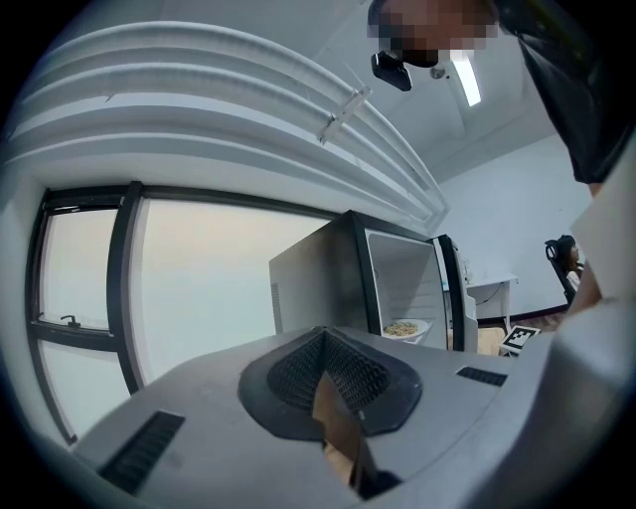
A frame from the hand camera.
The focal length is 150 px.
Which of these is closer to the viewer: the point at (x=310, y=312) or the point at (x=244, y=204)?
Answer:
The point at (x=310, y=312)
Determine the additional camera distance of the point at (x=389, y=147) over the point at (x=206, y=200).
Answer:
15.1 cm
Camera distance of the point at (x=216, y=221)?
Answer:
82.1 cm
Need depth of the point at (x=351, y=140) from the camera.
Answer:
83.0 cm
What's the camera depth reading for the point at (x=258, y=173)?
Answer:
76.7 cm
